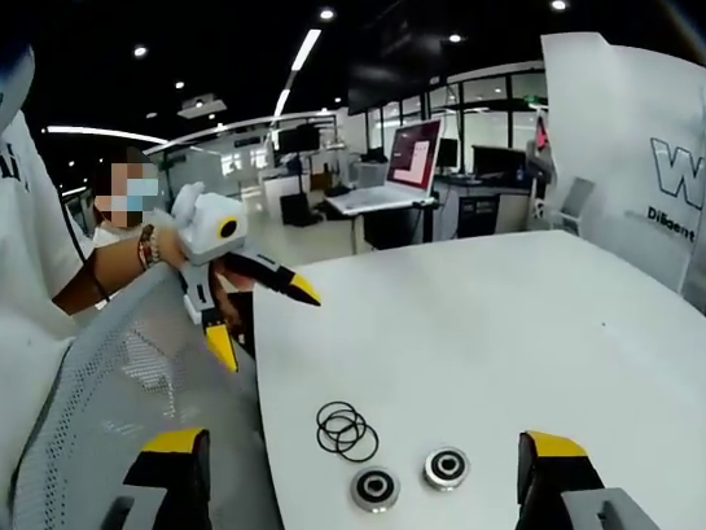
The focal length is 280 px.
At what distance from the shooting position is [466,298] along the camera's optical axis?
1.538ft

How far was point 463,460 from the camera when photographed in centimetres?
18.0

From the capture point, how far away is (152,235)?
0.291 meters

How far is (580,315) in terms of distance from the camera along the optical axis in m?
0.387

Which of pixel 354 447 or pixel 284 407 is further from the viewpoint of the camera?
pixel 284 407

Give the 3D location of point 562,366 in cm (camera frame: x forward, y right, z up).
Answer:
(28.5, 29.8, -13.3)

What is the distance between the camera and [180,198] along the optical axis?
10.03 inches

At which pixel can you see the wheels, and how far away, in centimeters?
[376, 489], 16.7 centimeters

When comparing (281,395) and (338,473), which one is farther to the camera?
(281,395)

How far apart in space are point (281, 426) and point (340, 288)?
1.027 ft

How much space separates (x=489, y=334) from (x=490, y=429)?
0.568 feet

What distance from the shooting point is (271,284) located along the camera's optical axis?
32.9 centimetres

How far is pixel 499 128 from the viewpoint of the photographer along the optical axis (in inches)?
117.97

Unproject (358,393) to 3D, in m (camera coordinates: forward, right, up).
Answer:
(0.292, 0.005, -0.147)

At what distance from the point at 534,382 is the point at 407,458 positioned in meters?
0.195

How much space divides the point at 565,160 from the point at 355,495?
2.592m

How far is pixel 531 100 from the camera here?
7.938 ft

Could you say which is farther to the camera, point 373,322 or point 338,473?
point 373,322
